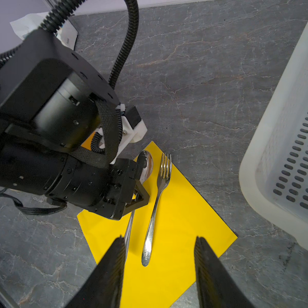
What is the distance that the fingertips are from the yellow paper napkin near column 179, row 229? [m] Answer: 0.186
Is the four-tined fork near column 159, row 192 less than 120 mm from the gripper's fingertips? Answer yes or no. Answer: No.
